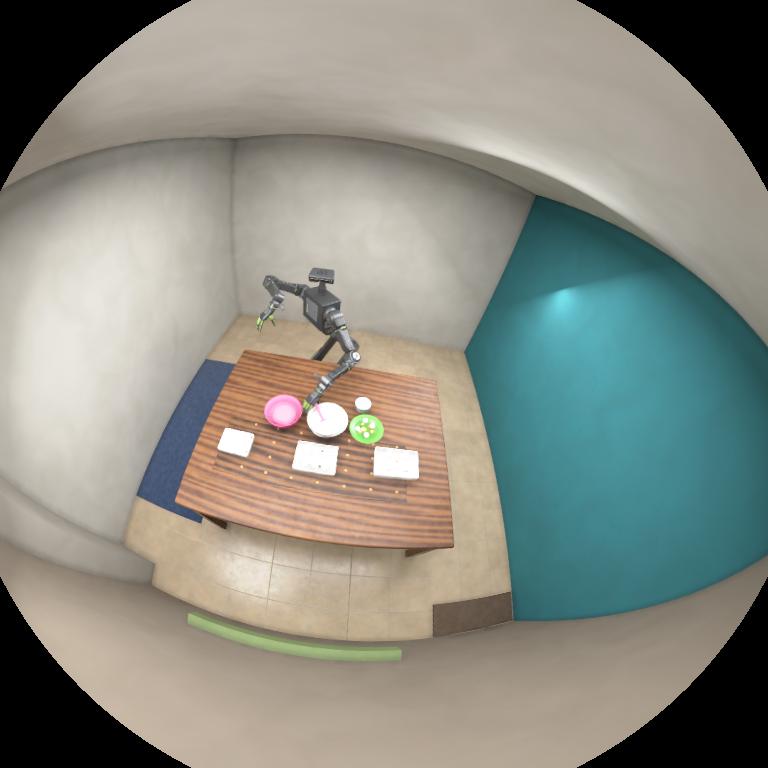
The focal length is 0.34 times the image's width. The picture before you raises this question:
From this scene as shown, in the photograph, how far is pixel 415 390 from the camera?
6.457 feet

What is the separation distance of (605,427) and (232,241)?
13.589 feet

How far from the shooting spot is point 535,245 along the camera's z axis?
2.13 meters

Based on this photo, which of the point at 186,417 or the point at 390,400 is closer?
the point at 390,400

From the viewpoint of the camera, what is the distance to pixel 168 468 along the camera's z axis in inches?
66.46

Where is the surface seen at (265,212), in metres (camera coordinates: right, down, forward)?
(-1.366, -1.978, 2.310)

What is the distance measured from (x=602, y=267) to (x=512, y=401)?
5.067 feet

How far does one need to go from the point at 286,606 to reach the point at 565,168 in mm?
3074

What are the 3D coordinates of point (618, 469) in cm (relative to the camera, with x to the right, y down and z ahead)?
(142.1, 51.8, 105.0)

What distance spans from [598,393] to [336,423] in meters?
1.78

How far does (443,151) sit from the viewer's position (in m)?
1.61

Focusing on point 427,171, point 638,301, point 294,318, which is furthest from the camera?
point 294,318

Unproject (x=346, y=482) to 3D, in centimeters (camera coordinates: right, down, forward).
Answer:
(-20.9, 55.0, 136.5)

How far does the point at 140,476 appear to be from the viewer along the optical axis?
1496 millimetres

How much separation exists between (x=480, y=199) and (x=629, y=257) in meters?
1.75

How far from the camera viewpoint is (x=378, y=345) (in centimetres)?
344.4

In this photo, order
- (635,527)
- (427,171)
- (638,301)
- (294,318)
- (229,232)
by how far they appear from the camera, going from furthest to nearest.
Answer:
(294,318), (229,232), (427,171), (638,301), (635,527)

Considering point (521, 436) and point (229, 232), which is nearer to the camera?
point (521, 436)

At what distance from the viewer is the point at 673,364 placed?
2.482ft

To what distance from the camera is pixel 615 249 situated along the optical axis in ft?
3.73

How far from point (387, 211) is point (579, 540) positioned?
3.41 metres

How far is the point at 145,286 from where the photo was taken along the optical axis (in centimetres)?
134.7

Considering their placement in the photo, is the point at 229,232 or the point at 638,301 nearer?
the point at 638,301
